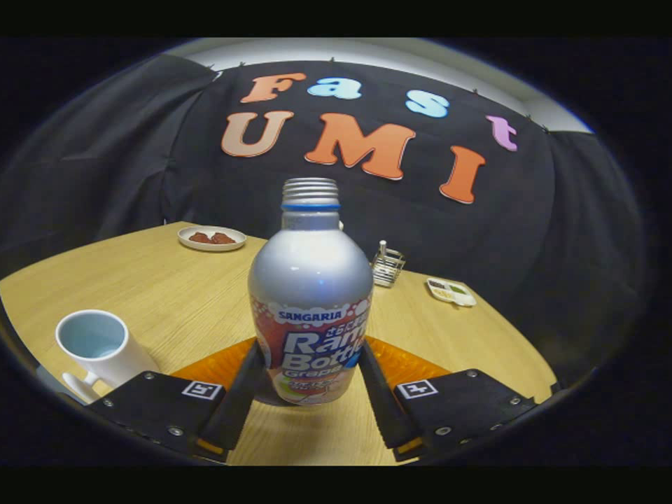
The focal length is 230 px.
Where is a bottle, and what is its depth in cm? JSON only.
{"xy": [310, 308], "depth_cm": 9.5}
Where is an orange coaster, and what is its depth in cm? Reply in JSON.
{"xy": [411, 366], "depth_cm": 9.5}
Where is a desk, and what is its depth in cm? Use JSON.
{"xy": [180, 295], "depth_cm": 33.1}
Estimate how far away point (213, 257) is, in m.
0.523
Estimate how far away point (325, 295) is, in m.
0.094
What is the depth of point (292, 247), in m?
0.100
